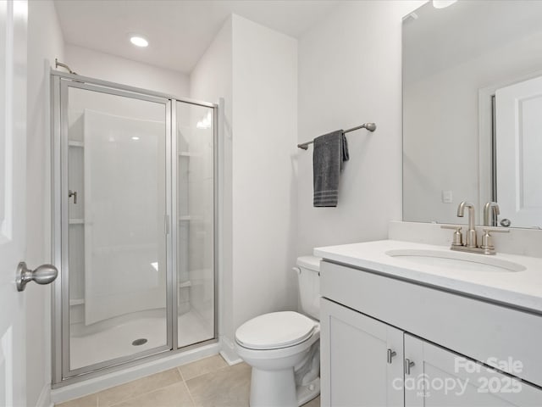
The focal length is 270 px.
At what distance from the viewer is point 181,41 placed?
2254mm

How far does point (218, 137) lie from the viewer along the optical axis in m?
2.10

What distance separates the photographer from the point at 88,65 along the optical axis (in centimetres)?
240

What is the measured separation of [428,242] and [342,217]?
1.83ft

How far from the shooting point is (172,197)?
195 centimetres

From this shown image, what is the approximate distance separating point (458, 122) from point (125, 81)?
2.72 m

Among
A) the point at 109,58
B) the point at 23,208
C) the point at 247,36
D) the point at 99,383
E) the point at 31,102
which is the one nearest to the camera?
the point at 23,208

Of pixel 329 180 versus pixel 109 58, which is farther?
pixel 109 58

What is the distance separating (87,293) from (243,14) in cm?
213

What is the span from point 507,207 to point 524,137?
270 millimetres

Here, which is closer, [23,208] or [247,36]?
[23,208]

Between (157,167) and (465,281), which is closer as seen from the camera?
(465,281)

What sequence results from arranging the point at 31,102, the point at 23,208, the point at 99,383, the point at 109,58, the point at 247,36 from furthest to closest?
the point at 109,58, the point at 247,36, the point at 99,383, the point at 31,102, the point at 23,208

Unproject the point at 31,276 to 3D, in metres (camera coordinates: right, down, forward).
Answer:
(-0.52, 0.16, 0.59)

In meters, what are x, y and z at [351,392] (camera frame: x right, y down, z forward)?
(0.30, 0.71, 1.03)

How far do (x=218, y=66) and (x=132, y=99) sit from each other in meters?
0.72

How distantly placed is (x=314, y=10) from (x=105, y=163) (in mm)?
1742

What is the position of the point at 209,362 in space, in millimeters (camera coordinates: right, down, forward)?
(-428, 1107, 1889)

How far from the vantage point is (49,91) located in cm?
156

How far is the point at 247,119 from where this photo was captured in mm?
1964

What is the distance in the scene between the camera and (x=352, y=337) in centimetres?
102

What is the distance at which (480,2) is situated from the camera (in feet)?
3.84

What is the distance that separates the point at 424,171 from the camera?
4.46 feet
